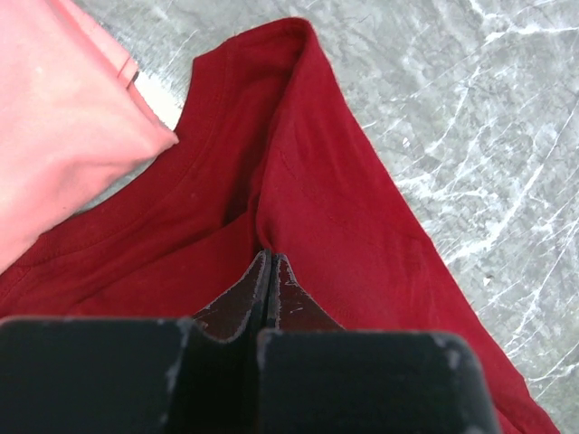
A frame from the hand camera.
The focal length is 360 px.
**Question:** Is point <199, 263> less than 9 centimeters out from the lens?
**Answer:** no

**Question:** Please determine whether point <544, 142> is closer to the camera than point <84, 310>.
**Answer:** no

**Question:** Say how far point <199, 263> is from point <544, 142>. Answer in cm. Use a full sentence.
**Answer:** A straight line from point <199, 263> to point <544, 142> would be 34.5 centimeters long.

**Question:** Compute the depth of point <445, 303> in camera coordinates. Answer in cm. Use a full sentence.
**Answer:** The z-distance from the camera to point <445, 303> is 30.6 centimeters.

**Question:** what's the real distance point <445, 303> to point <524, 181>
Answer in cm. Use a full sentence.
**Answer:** A straight line from point <445, 303> to point <524, 181> would be 14.9 centimeters long.

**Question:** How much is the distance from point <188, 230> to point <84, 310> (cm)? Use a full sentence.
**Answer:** Measured in 3D, the distance from point <188, 230> to point <84, 310> is 7.2 centimeters.

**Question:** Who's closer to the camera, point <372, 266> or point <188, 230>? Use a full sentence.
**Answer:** Of point <188, 230> and point <372, 266>, the one nearer the lens is point <188, 230>.

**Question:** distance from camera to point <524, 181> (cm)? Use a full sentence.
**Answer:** Point <524, 181> has a depth from the camera of 34.2 centimeters.

